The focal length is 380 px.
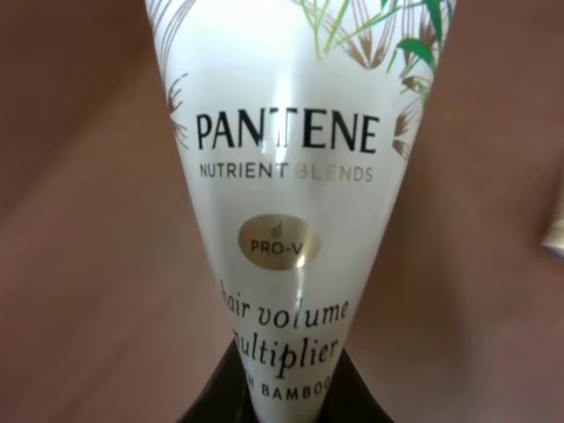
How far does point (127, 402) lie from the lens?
301 millimetres

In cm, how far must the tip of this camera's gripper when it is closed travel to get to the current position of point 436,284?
22.2

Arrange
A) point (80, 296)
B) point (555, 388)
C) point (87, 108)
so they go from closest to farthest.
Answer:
point (555, 388) → point (80, 296) → point (87, 108)

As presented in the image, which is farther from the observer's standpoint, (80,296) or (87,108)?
(87,108)

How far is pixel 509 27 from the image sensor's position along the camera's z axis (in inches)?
12.12

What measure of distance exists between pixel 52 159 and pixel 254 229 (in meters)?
0.352

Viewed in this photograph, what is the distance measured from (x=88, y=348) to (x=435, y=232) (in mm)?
293

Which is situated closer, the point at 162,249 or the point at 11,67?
the point at 162,249

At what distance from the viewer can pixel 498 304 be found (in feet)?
0.906

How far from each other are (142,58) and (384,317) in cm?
30.8

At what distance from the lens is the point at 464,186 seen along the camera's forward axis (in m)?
0.293

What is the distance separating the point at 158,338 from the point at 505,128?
322mm

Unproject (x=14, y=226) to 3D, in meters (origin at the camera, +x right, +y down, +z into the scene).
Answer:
(-0.237, 0.013, 0.337)

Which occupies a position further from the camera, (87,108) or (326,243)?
(87,108)

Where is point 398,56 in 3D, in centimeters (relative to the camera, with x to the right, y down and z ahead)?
(1.8, -2.4, 5.9)

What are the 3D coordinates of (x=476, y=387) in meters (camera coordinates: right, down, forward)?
(0.139, 0.126, 0.270)

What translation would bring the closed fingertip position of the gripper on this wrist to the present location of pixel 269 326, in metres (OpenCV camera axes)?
(-0.003, -0.016, -0.033)

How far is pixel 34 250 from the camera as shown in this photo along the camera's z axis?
0.332 metres

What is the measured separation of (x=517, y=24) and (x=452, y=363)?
0.904ft

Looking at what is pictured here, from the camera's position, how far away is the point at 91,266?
32.3 centimetres

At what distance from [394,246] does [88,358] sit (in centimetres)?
26.2

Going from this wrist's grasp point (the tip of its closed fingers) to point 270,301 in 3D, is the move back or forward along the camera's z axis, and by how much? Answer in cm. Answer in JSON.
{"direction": "back", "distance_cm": 3.3}

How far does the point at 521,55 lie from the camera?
0.303 m

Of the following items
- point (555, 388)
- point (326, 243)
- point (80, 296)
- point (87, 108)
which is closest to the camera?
point (326, 243)

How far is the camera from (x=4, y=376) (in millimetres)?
317

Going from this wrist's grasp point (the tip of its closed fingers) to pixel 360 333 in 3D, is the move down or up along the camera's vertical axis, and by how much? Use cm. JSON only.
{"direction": "down", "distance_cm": 5.7}

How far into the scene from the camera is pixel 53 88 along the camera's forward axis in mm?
356
